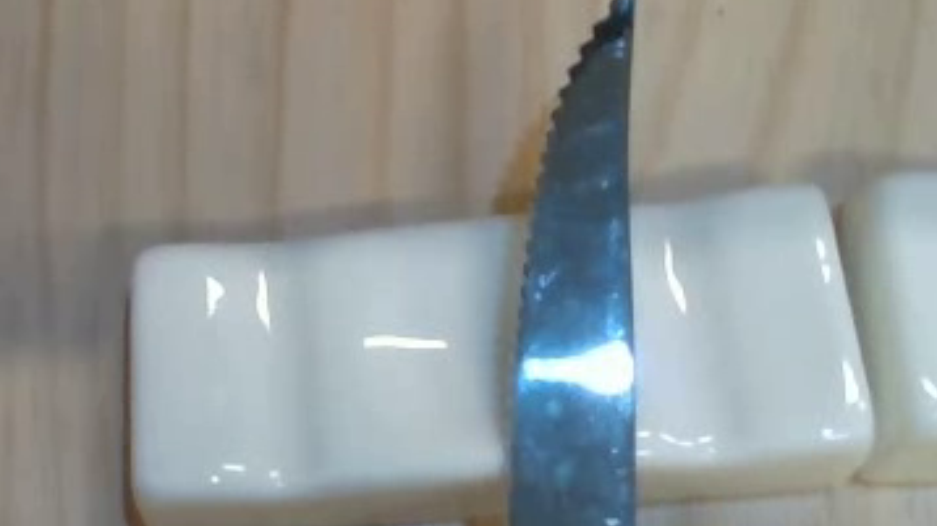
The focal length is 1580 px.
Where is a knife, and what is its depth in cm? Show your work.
Position in the image: (571, 412)
Opposite edges: (511, 478), (634, 478)
Span in the image = 634 - 511 = 123 px
Physical span ≈ 1.7 cm
Distance = focal length · physical span / span in the image = 1580 · 1.7 / 123 = 21.8 cm
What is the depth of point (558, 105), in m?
0.248
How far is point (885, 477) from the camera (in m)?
0.233
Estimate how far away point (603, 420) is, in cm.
22.3
